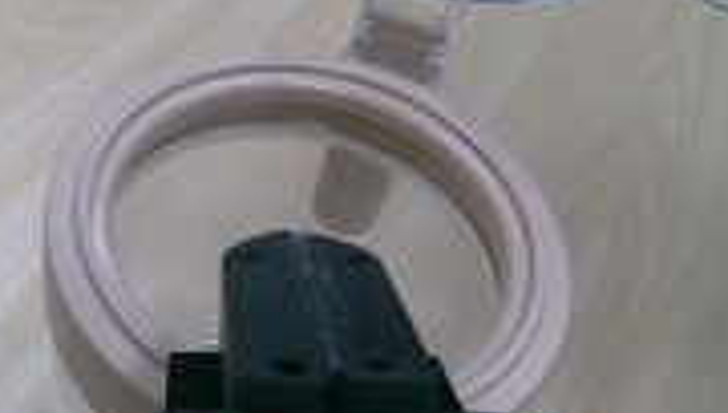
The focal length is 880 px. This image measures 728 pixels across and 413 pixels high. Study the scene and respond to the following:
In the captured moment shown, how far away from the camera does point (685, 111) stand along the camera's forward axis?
1.116 ft

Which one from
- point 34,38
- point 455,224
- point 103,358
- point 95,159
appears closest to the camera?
point 103,358

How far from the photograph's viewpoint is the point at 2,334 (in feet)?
0.680

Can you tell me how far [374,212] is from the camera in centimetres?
15.5

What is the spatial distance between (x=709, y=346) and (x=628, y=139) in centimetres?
8.4

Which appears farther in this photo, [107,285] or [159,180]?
[159,180]

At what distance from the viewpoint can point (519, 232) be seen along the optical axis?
13.7 centimetres

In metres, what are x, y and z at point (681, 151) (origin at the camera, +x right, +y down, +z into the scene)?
(0.107, -0.017, 0.324)

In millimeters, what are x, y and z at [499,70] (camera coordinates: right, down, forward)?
(46, -47, 330)

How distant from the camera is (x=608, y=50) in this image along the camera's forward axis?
355 mm

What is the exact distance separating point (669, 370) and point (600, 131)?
9.6 centimetres

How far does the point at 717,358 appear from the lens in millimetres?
264

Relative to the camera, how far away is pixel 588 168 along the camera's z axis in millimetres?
306

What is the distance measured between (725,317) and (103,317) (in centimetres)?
22.0

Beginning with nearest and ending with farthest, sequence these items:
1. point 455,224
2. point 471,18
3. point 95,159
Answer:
point 95,159
point 455,224
point 471,18

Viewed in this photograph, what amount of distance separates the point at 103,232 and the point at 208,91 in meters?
0.036

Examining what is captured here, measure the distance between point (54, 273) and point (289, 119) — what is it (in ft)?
0.183

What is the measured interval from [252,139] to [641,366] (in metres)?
0.151

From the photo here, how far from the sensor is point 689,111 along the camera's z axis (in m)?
0.341

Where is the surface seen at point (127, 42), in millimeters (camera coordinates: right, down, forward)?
(-79, -55, 292)

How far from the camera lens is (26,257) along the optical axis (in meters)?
0.225

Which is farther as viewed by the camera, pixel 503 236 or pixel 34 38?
pixel 34 38

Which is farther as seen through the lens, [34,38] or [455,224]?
[34,38]
